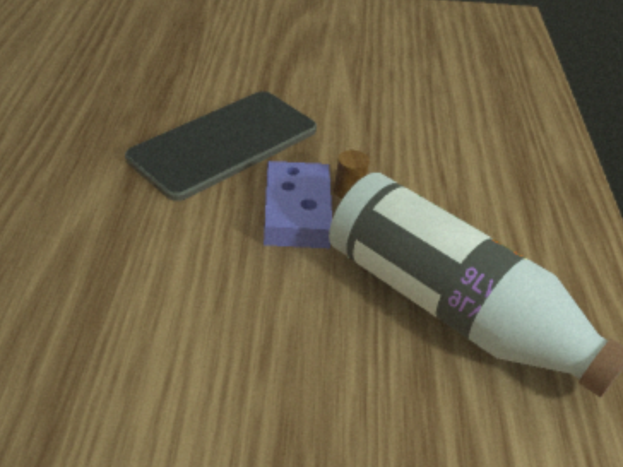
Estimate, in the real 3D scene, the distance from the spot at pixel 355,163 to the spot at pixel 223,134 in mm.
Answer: 118
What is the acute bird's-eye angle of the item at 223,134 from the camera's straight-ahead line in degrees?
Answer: 41
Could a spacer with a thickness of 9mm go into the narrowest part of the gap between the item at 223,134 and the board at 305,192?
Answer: yes
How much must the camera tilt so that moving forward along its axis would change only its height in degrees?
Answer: 47
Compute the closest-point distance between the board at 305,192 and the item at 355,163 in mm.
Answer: 5
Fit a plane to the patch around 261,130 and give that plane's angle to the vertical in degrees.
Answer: 90
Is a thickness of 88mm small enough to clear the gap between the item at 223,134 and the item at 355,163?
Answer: no
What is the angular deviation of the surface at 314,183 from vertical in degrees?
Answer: 90
